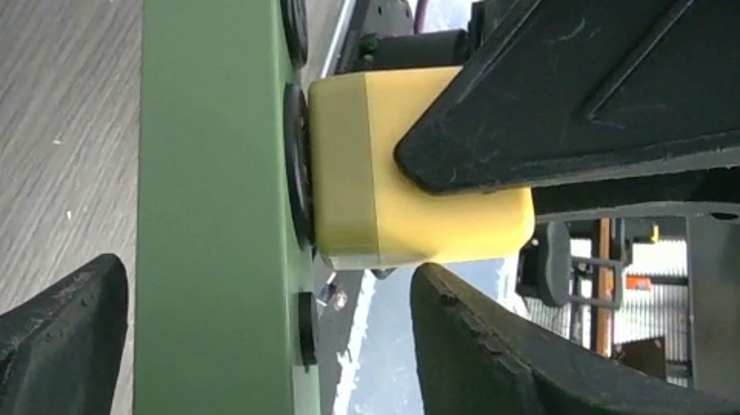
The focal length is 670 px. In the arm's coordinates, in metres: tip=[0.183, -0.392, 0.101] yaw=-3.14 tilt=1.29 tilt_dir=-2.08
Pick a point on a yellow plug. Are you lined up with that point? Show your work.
Yellow plug: pixel (388, 226)
Where the gripper would land if lowered vertically: (265, 268)
Gap right in the image ≈ -0.001 m
Gap up in the image ≈ 0.008 m
Image right, in the arm's axes = (cos(yaw), sin(yaw)) = (cos(-3.14), sin(-3.14)) = (-1.000, -0.002)
Image up, in the arm's axes = (-sin(yaw), cos(yaw)) = (0.002, -1.000)
Move = gap right × image right + gap up × image up = -0.001 × (-1.000, -0.002) + 0.008 × (0.002, -1.000) = (0.001, -0.008) m
Goal = tip + move = (0.183, -0.392) + (0.001, -0.008) = (0.184, -0.400) m
Length of the move = √(0.001² + (-0.008)²) = 0.008 m
Lined up (within 0.02 m)? 0.008 < 0.02, so yes
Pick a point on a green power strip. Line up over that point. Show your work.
Green power strip: pixel (225, 400)
Where the gripper would land if lowered vertically: (265, 268)
Gap right in the image ≈ -0.035 m
Gap up in the image ≈ -0.022 m
Image right, in the arm's axes = (cos(yaw), sin(yaw)) = (cos(-3.14), sin(-3.14)) = (-1.000, -0.002)
Image up, in the arm's axes = (-sin(yaw), cos(yaw)) = (0.002, -1.000)
Move = gap right × image right + gap up × image up = -0.035 × (-1.000, -0.002) + (-0.022) × (0.002, -1.000) = (0.035, 0.022) m
Goal = tip + move = (0.183, -0.392) + (0.035, 0.022) = (0.218, -0.370) m
Length of the move = √(0.035² + 0.022²) = 0.041 m
Lined up before the move (within 0.02 m)? 0.041 ≥ 0.02, so no
